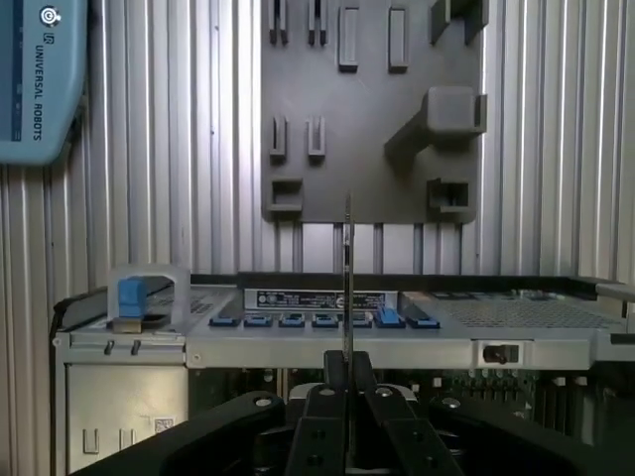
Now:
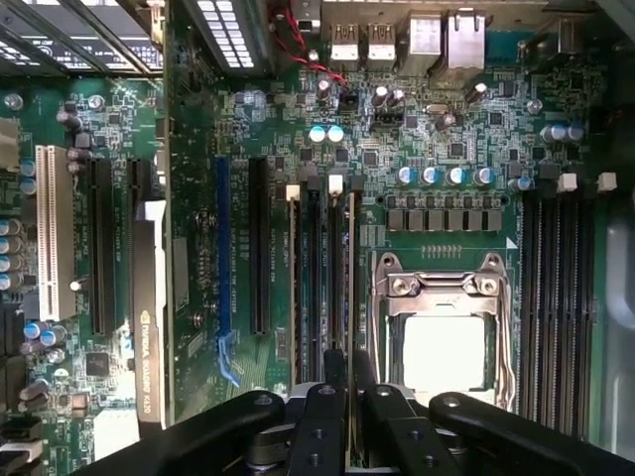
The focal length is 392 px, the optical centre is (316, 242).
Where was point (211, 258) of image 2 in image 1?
hidden
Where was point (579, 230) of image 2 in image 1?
[567, 399]
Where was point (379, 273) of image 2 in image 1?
hidden
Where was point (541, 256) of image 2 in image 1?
[544, 413]
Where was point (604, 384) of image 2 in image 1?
out of view
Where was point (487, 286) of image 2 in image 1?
hidden
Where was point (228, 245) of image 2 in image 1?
hidden
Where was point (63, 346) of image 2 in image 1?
hidden
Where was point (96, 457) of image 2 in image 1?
out of view
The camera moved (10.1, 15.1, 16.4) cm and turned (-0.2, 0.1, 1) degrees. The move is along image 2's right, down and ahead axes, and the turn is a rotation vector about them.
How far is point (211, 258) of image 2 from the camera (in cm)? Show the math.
Match in image 1: hidden, so can't triangulate
Depth: about 18.1 cm
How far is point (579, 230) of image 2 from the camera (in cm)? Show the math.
Match in image 1: (567, 399)
Lens distortion: small
Without the rotation = (567, 399) rotated by (0.2, -0.1, -1) degrees = (568, 393)
Disparity in y = 393 - 230 = 163 px
Pixels from centre = 393 - 242 = 151 px
Depth = (focal length * move down - pixels from centre * move ahead) / disparity = (392 * 15.1 - 151 * 16.4) / 163 = (5919.2 - 2476.4) / 163 = 3442.8 / 163 = 21.1 cm
